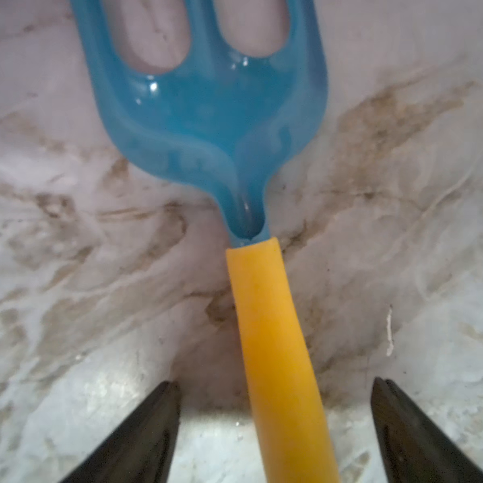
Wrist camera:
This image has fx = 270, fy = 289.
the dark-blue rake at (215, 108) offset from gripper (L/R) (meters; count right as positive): -0.021
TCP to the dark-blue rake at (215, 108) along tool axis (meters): 0.034
